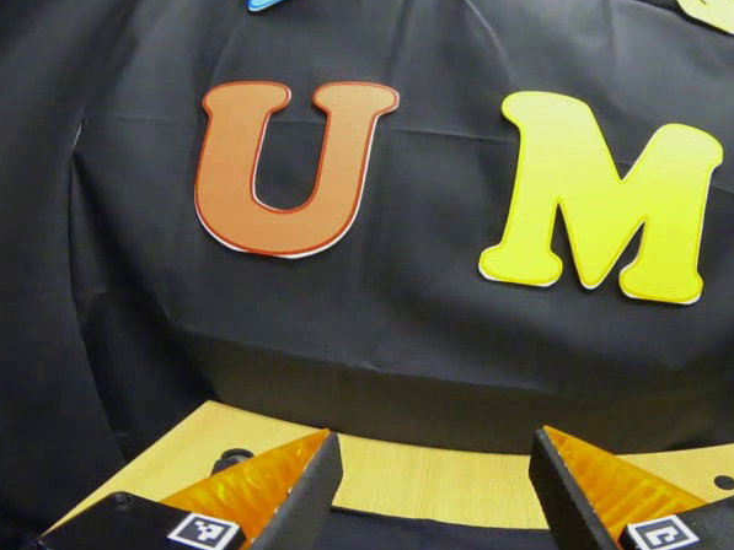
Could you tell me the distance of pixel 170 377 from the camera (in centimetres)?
64.3

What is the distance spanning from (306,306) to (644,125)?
0.570 m

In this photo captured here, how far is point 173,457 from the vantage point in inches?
22.96

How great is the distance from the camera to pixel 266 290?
1.852ft

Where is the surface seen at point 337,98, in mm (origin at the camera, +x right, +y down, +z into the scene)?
(-52, -277, 500)

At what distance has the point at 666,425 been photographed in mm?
499

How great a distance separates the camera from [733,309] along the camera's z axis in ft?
1.430

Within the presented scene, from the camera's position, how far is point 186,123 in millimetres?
550

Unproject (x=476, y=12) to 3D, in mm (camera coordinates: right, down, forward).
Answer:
(132, -436, 436)

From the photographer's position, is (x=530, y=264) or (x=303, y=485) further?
(x=530, y=264)

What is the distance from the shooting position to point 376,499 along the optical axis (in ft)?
1.773

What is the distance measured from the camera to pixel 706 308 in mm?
446

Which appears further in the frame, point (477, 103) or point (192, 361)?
point (192, 361)

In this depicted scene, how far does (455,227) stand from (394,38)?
1.087 ft

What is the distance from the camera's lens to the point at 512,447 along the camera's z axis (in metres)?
0.563

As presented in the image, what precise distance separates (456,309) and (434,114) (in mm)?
301

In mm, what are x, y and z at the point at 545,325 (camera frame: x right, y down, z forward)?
(243, 81, 495)

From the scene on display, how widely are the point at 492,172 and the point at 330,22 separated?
0.366 m

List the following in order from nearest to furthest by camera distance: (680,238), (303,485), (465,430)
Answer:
(303,485)
(680,238)
(465,430)

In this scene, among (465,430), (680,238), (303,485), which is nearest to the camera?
(303,485)

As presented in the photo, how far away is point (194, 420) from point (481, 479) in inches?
21.74

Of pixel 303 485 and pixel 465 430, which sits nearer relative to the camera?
pixel 303 485

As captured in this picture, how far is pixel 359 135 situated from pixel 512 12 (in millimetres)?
314
